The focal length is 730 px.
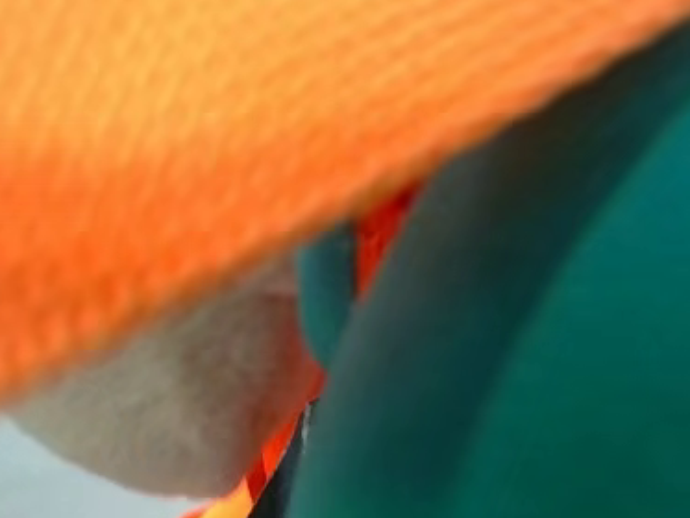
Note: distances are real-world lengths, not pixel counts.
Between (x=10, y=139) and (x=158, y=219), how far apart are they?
0.036 ft

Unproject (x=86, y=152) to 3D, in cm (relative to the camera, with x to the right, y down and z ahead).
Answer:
(-1.7, -0.7, 4.8)

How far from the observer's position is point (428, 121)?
4.7cm

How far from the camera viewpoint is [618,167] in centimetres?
4.8

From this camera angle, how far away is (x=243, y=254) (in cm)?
4.9

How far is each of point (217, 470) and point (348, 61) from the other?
0.235 feet

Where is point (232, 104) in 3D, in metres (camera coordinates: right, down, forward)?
(-0.007, -0.010, 0.049)

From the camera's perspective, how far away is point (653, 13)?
47mm

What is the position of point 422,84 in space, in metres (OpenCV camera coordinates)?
(0.005, -0.011, 0.047)

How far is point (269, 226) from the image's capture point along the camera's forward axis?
0.161ft

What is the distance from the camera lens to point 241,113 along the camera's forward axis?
49 millimetres

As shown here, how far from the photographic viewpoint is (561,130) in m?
0.049

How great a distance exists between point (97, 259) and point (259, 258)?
11mm

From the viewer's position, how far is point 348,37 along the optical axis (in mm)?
48

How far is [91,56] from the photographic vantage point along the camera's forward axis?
0.048 meters
